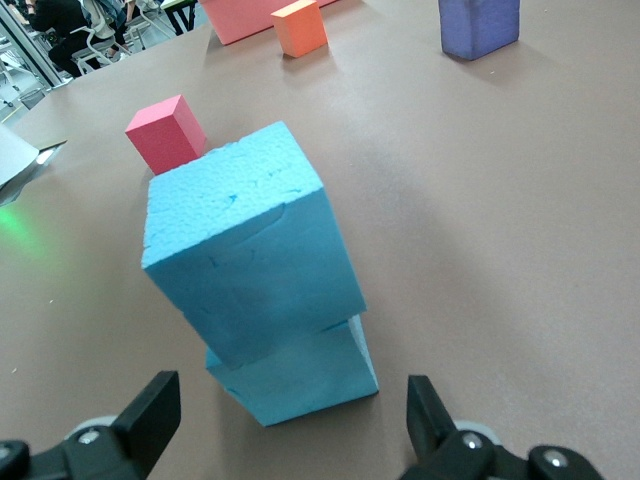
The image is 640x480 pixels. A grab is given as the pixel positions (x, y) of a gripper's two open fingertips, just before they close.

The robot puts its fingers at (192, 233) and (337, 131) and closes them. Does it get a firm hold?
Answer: No

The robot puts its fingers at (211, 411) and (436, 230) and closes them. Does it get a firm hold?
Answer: No

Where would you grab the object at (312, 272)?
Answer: [[160, 319], [340, 183]]

